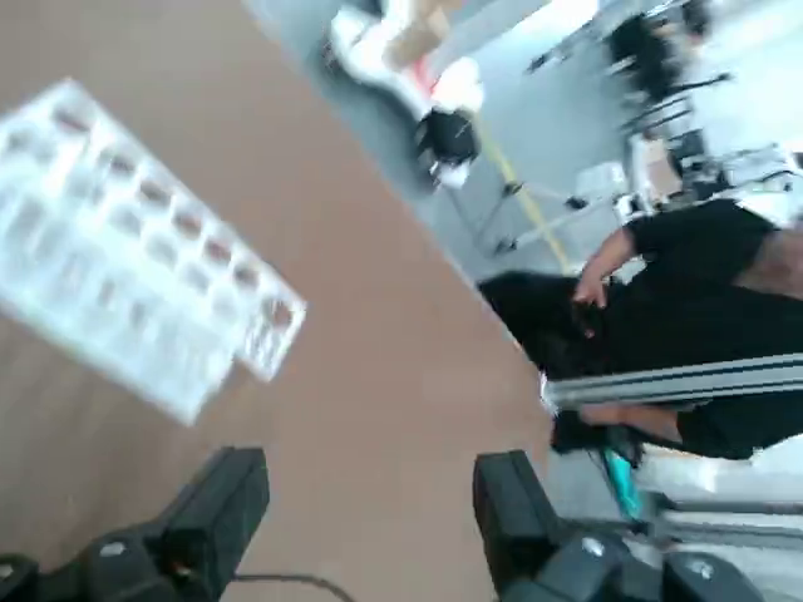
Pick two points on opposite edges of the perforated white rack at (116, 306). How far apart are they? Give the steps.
Physical size ≈ 14.6 cm
Edge pixels: (52, 339), (189, 192)
Size in the image = √((189 - 52)² + (339 - 192)²) = 201 px
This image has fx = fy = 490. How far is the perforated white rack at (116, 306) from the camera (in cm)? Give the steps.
Distance = focal length × physical size / size in the image = 490 × 14.6 / 201 = 35.6 cm
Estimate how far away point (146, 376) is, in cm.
38.5
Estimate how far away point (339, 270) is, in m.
0.58
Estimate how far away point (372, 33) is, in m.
1.88
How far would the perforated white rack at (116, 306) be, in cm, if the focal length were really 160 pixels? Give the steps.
Distance = focal length × physical size / size in the image = 160 × 14.6 / 201 = 11.6 cm
